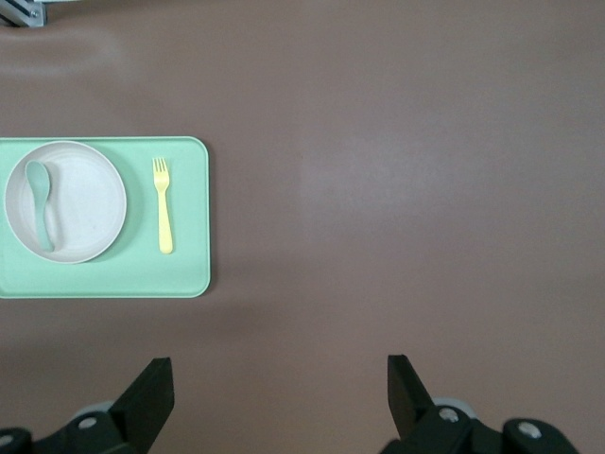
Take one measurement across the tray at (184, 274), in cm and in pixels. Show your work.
Real size: about 26.7 cm
Edges: (104, 137), (105, 297)
Size in the image = sqrt((105 - 104)^2 + (297 - 137)^2) = 160 px
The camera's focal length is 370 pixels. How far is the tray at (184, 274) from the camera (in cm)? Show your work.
Depth = focal length * real size / size in the image = 370 * 26.7 / 160 = 61.7 cm
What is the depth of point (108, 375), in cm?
62.0
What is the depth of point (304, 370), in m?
0.617
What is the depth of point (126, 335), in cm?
61.7
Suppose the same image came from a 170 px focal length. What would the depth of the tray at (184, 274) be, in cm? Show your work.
Depth = focal length * real size / size in the image = 170 * 26.7 / 160 = 28.4 cm
